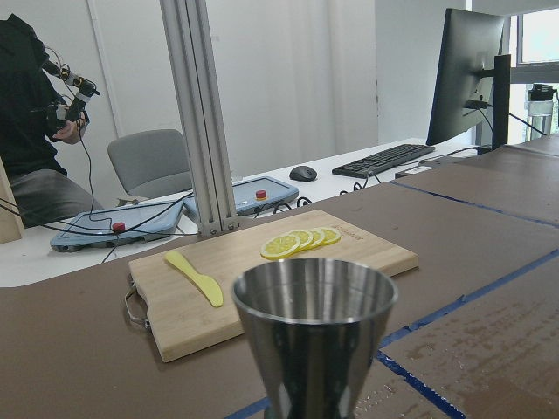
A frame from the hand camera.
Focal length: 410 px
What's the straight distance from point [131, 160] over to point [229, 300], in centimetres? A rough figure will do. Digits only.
173
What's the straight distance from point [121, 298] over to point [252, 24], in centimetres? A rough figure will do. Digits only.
251
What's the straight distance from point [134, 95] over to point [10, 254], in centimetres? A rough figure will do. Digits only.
160
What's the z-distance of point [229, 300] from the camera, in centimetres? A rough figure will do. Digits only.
46
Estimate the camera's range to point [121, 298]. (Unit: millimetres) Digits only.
526
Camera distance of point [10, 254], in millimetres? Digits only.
1009
